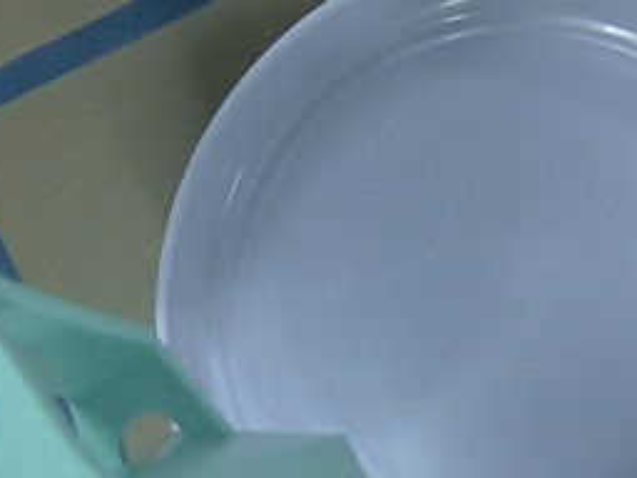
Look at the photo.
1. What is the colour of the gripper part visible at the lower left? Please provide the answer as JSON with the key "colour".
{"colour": "green"}
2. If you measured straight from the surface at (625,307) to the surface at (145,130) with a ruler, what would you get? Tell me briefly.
roughly 146 mm
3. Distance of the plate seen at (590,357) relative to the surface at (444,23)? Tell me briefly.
Somewhere around 103 mm.
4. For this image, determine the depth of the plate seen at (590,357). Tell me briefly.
That's 329 mm.
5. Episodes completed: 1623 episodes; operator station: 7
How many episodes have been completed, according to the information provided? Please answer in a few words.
1623 episodes
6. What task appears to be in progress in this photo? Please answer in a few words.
Possibly approaching or handling a dish
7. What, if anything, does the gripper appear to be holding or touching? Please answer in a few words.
Unclear; it overlaps the dish's edge
